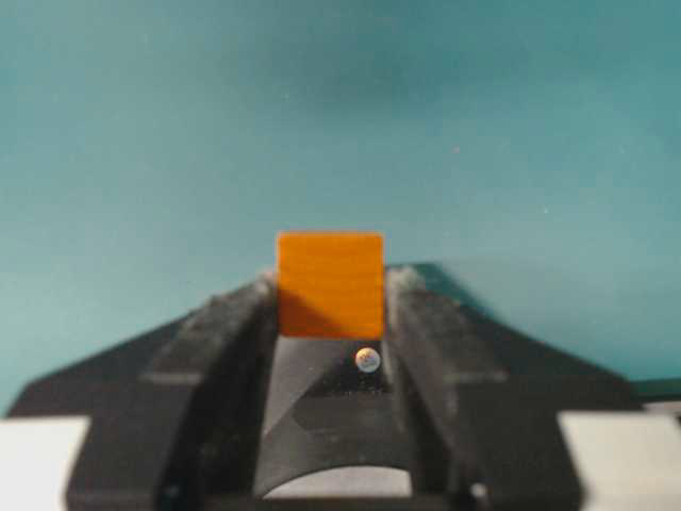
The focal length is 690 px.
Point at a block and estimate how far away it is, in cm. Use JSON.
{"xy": [331, 285], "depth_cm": 15.2}
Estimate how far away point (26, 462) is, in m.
0.07
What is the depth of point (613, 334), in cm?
31.1
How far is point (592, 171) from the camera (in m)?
0.31
